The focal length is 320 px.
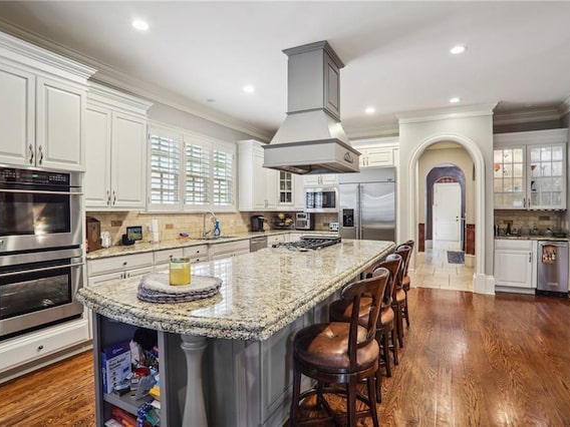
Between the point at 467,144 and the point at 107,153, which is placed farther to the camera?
the point at 467,144

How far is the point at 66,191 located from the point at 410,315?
3780 mm

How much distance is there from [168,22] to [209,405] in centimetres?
280

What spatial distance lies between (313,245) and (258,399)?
1.67 metres

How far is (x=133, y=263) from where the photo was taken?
128 inches

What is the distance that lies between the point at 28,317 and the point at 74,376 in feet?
1.87

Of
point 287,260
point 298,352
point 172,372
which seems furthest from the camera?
point 287,260

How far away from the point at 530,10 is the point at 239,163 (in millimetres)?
4197

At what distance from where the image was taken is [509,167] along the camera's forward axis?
501 cm

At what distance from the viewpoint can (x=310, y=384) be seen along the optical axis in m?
2.23

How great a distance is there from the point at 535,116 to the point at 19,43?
6519 millimetres

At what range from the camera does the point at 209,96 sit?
4441 mm

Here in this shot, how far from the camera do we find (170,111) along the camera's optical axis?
442 centimetres

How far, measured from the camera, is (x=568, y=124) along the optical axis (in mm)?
4686

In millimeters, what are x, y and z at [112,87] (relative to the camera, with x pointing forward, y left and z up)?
(3735, 1948, 1429)

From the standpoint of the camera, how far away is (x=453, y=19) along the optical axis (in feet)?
8.48

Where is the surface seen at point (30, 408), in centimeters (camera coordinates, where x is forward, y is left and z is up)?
(216, 165, -127)

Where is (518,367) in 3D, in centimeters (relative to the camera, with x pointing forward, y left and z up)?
(255, -189, -125)

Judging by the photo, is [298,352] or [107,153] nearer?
[298,352]

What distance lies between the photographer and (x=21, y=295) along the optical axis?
8.09 feet

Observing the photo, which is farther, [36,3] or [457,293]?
[457,293]

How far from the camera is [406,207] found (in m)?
5.23

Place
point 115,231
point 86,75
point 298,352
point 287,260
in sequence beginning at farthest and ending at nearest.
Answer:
point 115,231 → point 86,75 → point 287,260 → point 298,352
